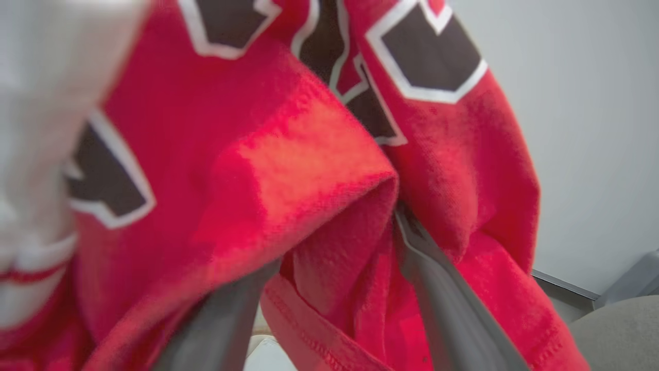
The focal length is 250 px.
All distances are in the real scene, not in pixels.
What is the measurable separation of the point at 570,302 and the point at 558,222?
25.2 centimetres

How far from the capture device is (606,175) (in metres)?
0.428

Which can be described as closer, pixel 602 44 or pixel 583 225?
pixel 602 44

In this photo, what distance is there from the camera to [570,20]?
36.3cm

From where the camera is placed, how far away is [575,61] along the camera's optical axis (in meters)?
0.383

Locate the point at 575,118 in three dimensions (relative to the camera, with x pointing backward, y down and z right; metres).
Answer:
(-0.416, -0.114, 0.422)

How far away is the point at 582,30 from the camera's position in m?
0.361

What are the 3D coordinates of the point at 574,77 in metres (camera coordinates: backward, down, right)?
(-0.392, -0.176, 0.399)

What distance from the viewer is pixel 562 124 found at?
0.429 m

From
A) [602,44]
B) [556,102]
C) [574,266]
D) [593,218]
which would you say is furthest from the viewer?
[574,266]

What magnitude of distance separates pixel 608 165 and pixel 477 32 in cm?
32.7

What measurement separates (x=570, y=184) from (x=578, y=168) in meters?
0.034

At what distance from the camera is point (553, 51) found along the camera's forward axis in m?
0.391

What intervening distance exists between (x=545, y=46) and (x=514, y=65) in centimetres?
4.8

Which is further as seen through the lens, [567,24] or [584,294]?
[584,294]

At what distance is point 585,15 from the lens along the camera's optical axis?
0.351 metres

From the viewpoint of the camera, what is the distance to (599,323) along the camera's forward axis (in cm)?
30.2

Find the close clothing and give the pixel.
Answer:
(308, 170)
